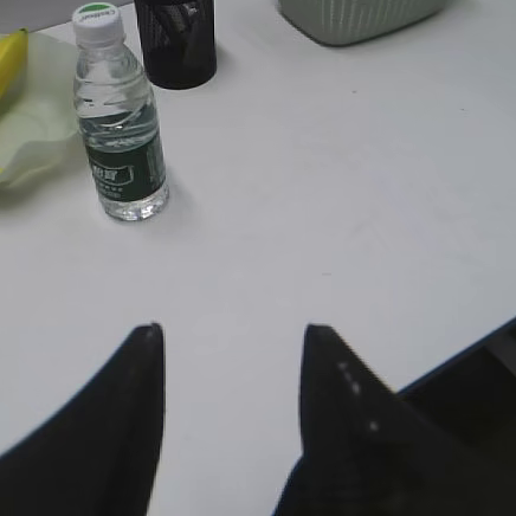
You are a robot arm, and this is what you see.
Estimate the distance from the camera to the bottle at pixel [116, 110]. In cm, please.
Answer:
40.6
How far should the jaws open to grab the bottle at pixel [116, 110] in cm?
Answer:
5.5
